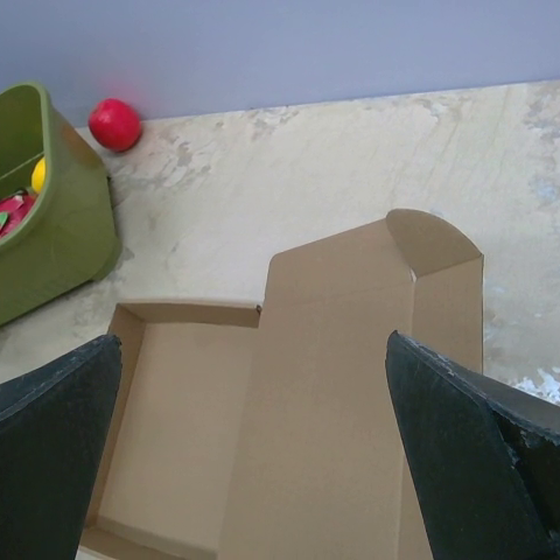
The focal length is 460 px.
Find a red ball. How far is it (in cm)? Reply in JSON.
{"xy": [114, 125], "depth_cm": 69.9}
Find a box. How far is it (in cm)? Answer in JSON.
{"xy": [301, 455], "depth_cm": 36.4}
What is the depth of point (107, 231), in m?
0.633
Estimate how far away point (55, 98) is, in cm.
76.8
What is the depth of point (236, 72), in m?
0.625
